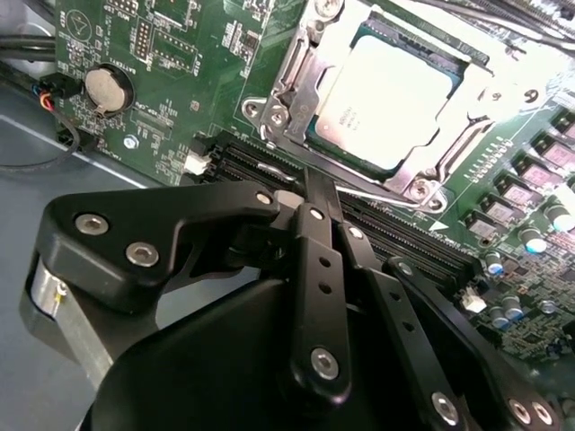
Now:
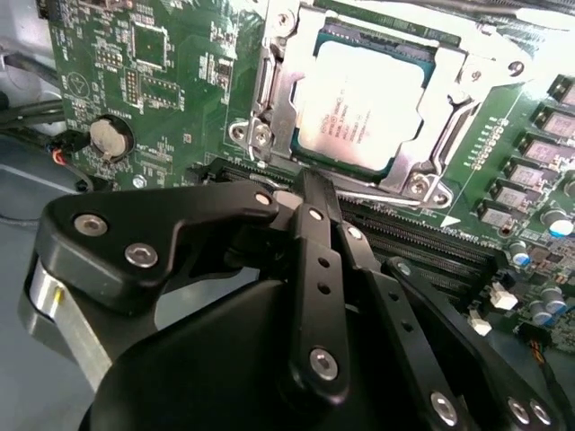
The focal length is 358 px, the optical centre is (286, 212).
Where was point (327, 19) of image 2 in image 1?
[371, 13]
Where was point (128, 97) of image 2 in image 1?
[137, 50]
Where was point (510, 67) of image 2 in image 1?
[526, 94]
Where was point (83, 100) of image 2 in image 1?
[81, 43]
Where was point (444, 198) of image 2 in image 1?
[438, 204]
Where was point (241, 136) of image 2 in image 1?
[253, 112]
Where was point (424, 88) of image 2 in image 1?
[448, 99]
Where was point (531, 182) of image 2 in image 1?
[520, 201]
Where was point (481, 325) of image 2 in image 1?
hidden
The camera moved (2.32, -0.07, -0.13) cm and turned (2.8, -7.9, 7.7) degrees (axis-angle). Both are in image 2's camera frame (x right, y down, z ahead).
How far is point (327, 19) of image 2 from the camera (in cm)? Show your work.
Match in image 1: (371, 13)
Lens distortion: small
Corrected for the turn = (371, 13) rotated by (-2.8, 7.9, -7.7) degrees = (395, 15)
Parallax in x = 395 - 327 = 68 px
Pixels from centre = 395 - 286 = 109 px
Depth = (focal length * move right - pixels from centre * move ahead) / parallax = (358 * 2.32 - 109 * (-0.13)) / 68 = (830.56 - (-14.17)) / 68 = 844.73 / 68 = 12.4 cm
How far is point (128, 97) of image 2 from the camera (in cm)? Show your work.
Match in image 1: (137, 50)
Lens distortion: small
Corrected for the turn = (137, 50) rotated by (-2.8, 7.9, -7.7) degrees = (177, 94)
Parallax in x = 177 - 128 = 49 px
Pixels from centre = 177 - 286 = -109 px
Depth = (focal length * move right - pixels from centre * move ahead) / parallax = (358 * 2.32 - (-109) * (-0.13)) / 49 = (830.56 - 14.17) / 49 = 816.39 / 49 = 16.7 cm
